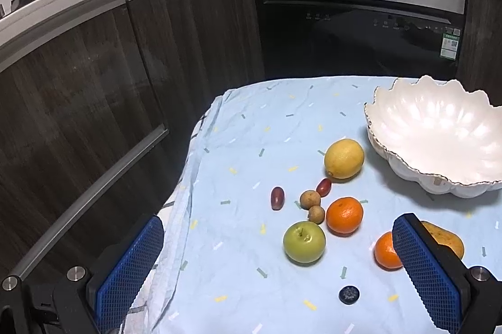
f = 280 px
Input: From this photo, how wide is the lemon? A rough figure will do. Answer in a sentence.
Output: The lemon is roughly 59 mm across.
Input: Which object has the greater depth, the built-in black appliance at (317,25) or the cloth at (249,331)? Answer in a sentence.
Output: Of the built-in black appliance at (317,25) and the cloth at (249,331), the one farther from the camera is the built-in black appliance.
Input: Looking at this photo, what's the depth of the lemon? A rough figure will do. Answer in a sentence.
Output: The lemon has a depth from the camera of 375 mm.
Input: Give an estimate of the distance between the lemon at (345,156) and the cloth at (249,331). A rough figure will do. Answer in a sentence.
Output: The cloth at (249,331) lies at a distance from the lemon at (345,156) of about 255 mm.
Input: The green apple at (304,239) is how far from the built-in black appliance at (317,25)? A rough figure will do. Answer in a sentence.
Output: The distance from the built-in black appliance at (317,25) to the green apple at (304,239) is 616 mm.
